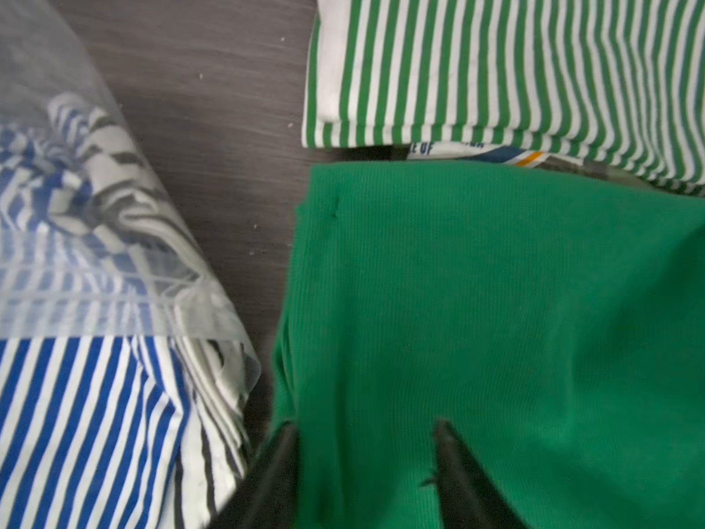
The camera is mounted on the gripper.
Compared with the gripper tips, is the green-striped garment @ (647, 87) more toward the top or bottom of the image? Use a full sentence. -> The green-striped garment @ (647, 87) is closer to the top edge than the gripper tips.
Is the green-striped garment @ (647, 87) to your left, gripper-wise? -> nope
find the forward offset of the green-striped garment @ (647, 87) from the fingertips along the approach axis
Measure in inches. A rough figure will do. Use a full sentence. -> The forward offset of the green-striped garment @ (647, 87) from the gripper's fingertips along the approach axis is 5 inches.
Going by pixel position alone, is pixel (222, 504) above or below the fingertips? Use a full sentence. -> In the camera image, pixel (222, 504) is below the fingertips.
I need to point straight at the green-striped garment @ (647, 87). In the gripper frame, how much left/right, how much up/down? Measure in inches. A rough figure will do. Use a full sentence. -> The in-plane displacement from the gripper axis to the green-striped garment @ (647, 87) amounts to 6 inches to the right and 4 inches up.
